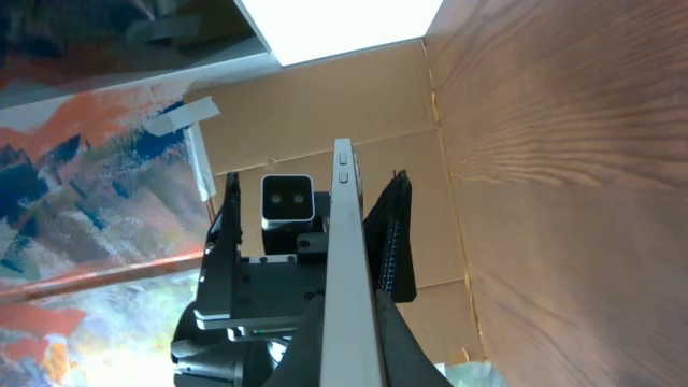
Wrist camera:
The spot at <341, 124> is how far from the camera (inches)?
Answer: 32.9 inches
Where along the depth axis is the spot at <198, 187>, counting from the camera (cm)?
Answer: 86.5 centimetres
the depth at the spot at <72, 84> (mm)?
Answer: 845 millimetres
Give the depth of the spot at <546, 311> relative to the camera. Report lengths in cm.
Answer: 49.8 centimetres
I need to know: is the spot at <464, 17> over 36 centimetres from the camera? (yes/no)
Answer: yes
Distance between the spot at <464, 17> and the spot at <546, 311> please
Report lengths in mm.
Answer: 473 millimetres
